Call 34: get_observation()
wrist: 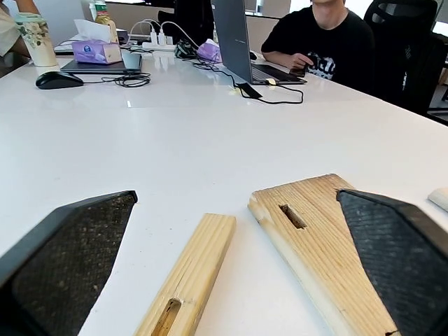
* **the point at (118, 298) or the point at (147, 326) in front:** the point at (147, 326)
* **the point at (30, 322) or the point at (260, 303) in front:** the point at (30, 322)
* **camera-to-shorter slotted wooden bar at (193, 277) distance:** 0.169 metres
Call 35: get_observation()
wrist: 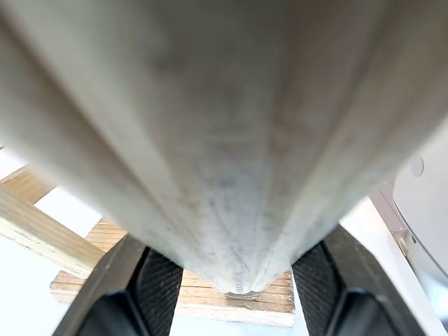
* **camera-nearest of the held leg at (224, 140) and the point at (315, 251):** the held leg at (224, 140)
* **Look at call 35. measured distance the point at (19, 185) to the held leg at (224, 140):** 0.170 metres
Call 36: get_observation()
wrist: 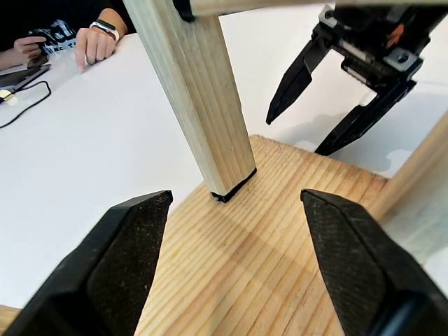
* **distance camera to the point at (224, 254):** 0.133 metres
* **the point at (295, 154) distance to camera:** 0.175 metres
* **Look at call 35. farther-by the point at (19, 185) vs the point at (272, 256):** 0.069 metres
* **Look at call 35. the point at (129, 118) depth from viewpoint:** 0.039 metres
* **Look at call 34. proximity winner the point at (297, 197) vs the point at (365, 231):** the point at (365, 231)
